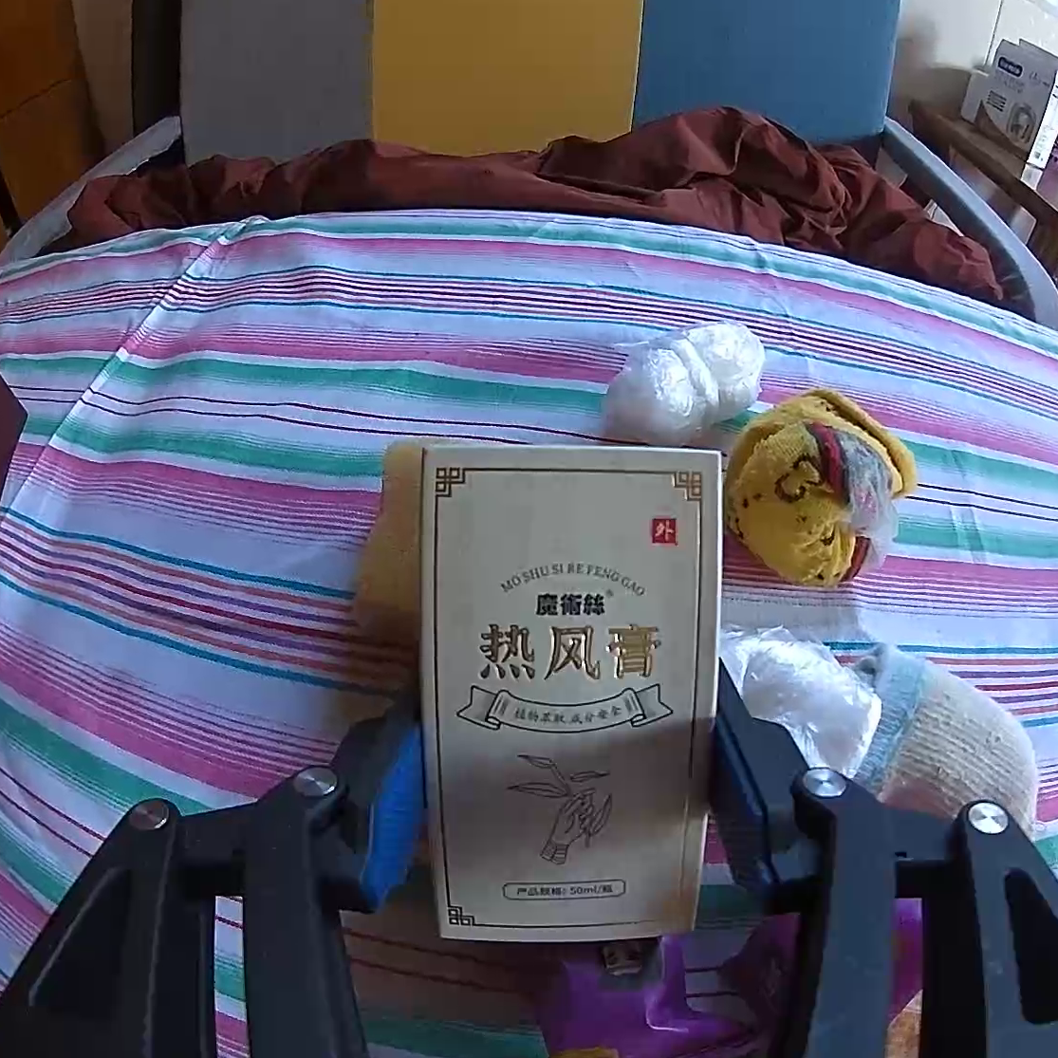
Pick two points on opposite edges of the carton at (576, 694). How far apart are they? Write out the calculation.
True span ≈ 4.9 cm
Edges: (421, 693), (715, 695)
Span in pixels = √((715 − 421)² + (695 − 693)²) = 294 px
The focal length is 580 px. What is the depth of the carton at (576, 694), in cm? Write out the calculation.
Distance = focal length × true span / span in pixels = 580 × 4.9 / 294 = 9.7 cm
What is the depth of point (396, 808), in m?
0.078
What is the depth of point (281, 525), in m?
0.190
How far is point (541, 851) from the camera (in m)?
0.091
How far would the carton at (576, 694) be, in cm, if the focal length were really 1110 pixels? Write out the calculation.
Distance = focal length × true span / span in pixels = 1110 × 4.9 / 294 = 18.5 cm
